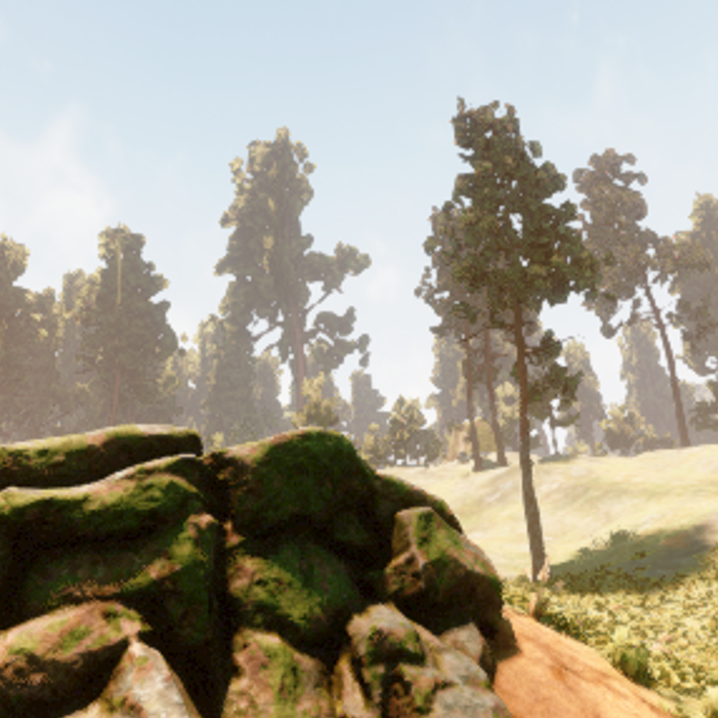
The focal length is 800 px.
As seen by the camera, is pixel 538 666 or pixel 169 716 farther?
pixel 538 666

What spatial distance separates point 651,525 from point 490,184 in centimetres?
1885

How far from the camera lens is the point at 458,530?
40.3 ft

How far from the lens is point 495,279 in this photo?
1495 inches

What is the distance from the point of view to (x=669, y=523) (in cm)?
3936

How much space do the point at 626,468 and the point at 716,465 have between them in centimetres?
622

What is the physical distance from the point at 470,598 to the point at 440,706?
6.93 ft

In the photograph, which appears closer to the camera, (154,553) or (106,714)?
(106,714)

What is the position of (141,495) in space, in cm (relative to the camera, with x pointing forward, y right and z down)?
(972, -225, 136)

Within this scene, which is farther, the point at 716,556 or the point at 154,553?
the point at 716,556

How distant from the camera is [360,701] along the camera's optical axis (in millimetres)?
9257

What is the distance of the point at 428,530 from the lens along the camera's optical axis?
11.0 meters

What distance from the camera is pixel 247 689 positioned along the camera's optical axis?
929cm

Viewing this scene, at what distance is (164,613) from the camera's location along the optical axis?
30.8 ft

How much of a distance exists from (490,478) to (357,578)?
5176cm

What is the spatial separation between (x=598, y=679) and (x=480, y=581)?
7.12ft

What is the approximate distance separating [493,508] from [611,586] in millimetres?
21330

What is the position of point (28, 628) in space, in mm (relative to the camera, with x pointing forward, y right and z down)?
(9089, -3080, 2475)

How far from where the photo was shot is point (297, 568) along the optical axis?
1017cm

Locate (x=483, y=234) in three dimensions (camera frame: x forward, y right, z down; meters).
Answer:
(38.27, 6.27, -6.22)

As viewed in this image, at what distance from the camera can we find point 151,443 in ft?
34.9

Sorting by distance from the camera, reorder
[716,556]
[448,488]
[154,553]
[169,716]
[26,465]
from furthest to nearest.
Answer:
[448,488]
[716,556]
[26,465]
[154,553]
[169,716]

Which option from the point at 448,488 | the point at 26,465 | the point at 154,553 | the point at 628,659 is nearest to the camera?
the point at 154,553
